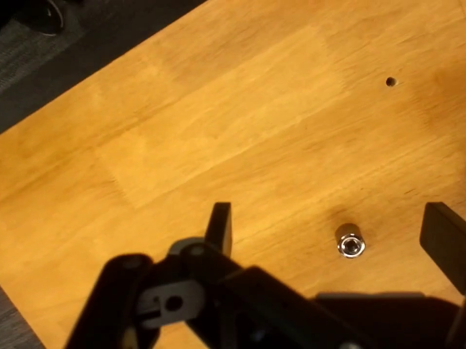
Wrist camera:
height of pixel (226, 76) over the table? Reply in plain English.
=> Relative to the table, the height of pixel (226, 76) is 0.0 inches.
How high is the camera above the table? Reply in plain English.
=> The lens's height over the table is 14.2 inches.
